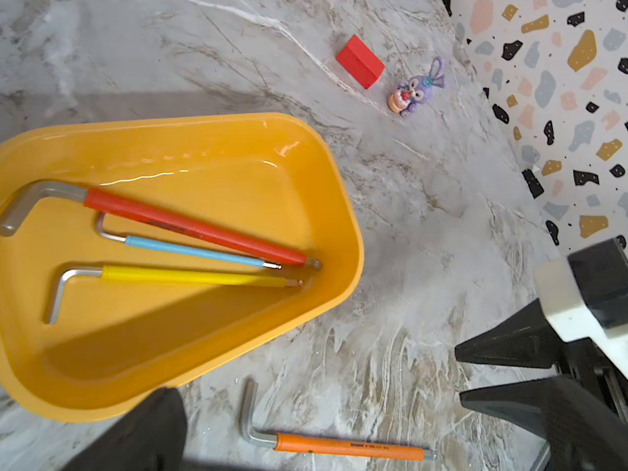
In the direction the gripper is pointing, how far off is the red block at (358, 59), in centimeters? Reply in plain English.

The along-axis distance from the fingertips to the red block at (358, 59) works out to 43.3 cm.

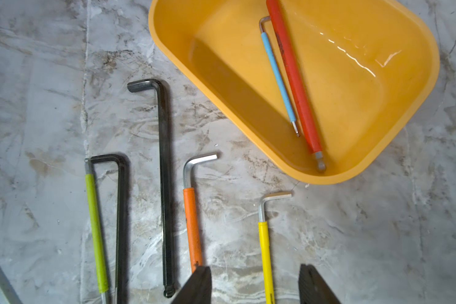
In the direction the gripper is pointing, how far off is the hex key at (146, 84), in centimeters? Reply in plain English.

The along-axis distance from the fingertips to the hex key at (146, 84) works out to 19.5 cm.

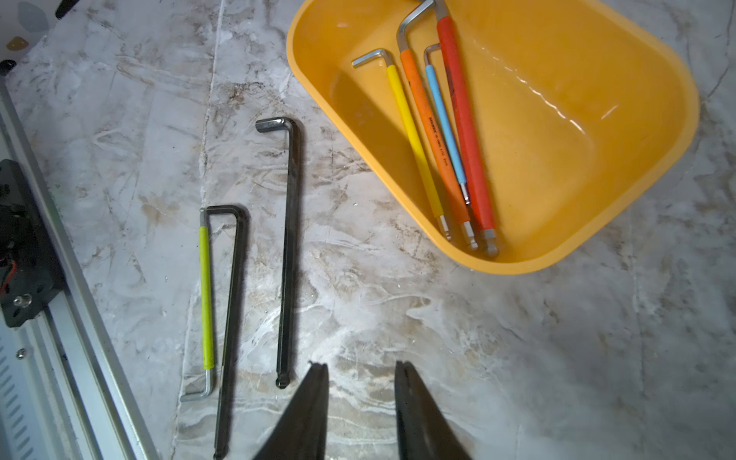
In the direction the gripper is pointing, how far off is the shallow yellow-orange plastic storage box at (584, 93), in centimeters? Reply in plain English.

The along-axis distance from the fingertips to the shallow yellow-orange plastic storage box at (584, 93) works out to 15.6 cm.

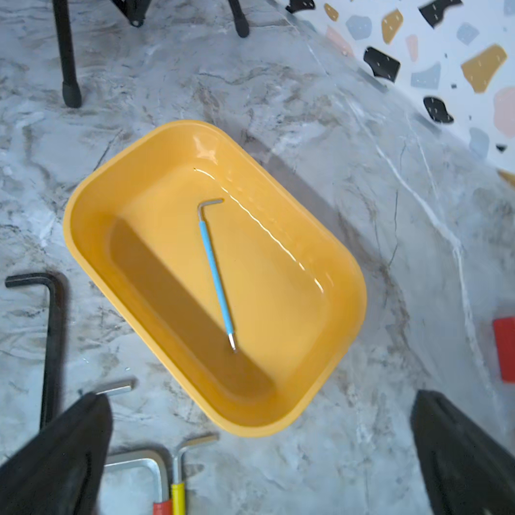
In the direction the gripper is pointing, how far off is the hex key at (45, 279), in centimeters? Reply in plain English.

The along-axis distance from the fingertips to the hex key at (45, 279) works out to 17.7 cm.

